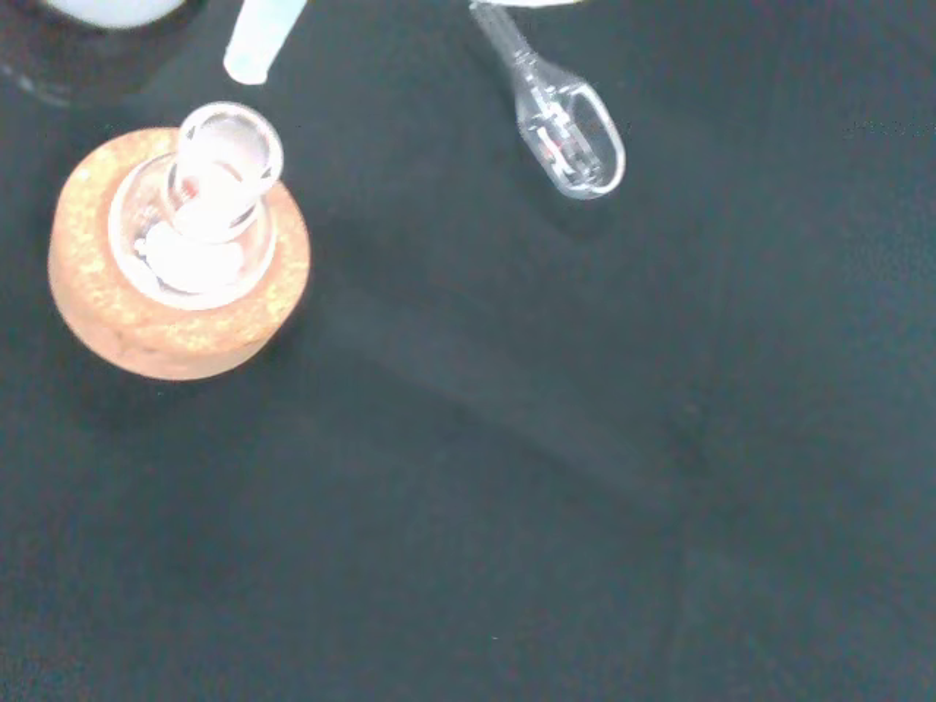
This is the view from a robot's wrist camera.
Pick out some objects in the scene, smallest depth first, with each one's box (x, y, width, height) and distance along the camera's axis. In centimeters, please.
- glass flask: [108, 102, 176, 210]; 27.0 cm
- clear plastic spoon: [469, 1, 157, 198]; 41.5 cm

